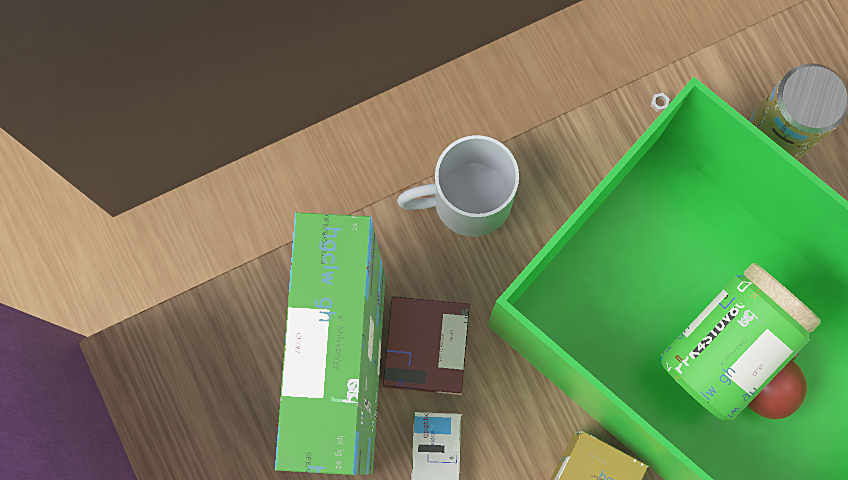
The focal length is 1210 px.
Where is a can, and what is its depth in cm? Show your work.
Location: (802, 108)
Endpoints: (778, 83), (831, 131)
Size in the image = sqrt((831 - 778)**2 + (131 - 83)**2) = 72 px
Physical size ~ 6.3 cm
Depth = focal length * physical size / size in the image = 1210 * 6.3 / 72 = 105.9 cm
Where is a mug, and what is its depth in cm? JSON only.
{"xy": [470, 186], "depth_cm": 119.3}
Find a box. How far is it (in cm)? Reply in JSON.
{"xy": [331, 347], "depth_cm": 87.7}
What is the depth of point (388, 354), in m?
1.140
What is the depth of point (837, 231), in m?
1.068
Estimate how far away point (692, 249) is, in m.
1.181
